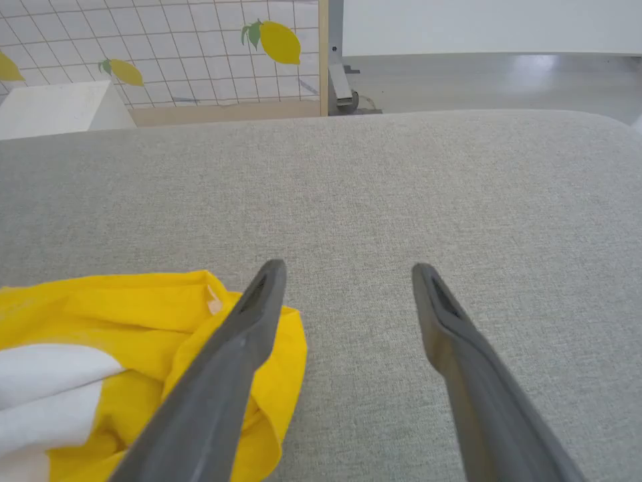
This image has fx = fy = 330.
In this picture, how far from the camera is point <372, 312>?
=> about 19.3 cm
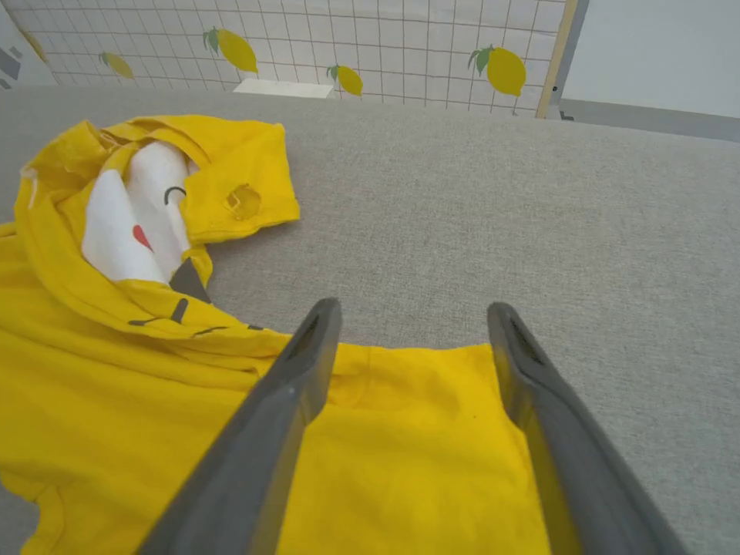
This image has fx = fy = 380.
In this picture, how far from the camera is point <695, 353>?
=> about 17.7 cm
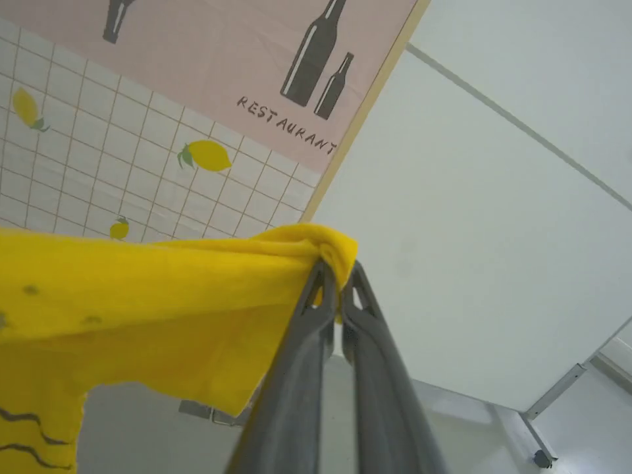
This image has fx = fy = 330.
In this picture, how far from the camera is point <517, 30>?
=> about 63.9 cm
